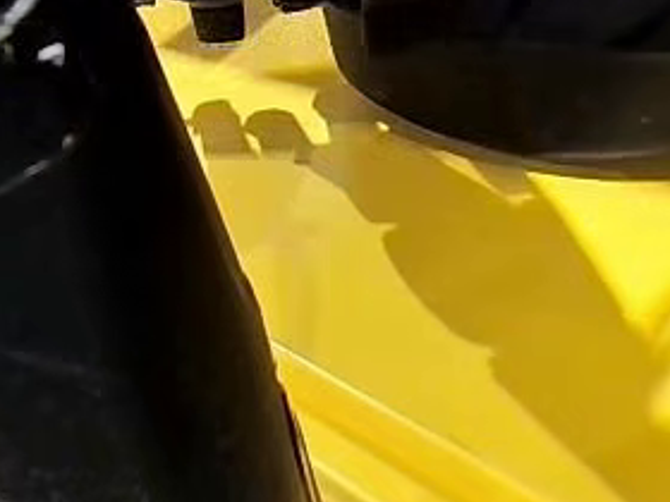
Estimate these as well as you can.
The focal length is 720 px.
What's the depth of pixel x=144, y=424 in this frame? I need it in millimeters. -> The camera is 62 millimetres from pixel x=144, y=424.
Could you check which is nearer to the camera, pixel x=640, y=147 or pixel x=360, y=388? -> Pixel x=360, y=388 is the nearer one.
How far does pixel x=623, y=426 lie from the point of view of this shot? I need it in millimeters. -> Roughly 161 millimetres.
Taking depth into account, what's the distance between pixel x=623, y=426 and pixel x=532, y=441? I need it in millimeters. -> They're about 17 millimetres apart.
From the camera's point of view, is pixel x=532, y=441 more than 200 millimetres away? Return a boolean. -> false
